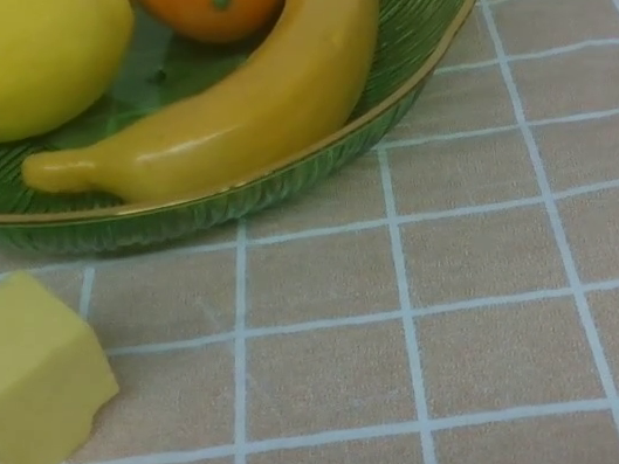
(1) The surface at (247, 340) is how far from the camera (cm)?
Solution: Close to 30.1 centimeters.
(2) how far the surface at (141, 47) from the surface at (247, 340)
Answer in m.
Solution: My estimate is 0.170 meters.
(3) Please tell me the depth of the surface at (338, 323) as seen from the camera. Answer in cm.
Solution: 30.0 centimeters or so.
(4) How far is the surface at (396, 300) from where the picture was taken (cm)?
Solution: 30.4 centimeters from the camera.
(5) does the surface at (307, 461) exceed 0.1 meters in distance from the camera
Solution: yes
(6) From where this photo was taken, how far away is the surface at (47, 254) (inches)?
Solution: It's about 13.4 inches away.
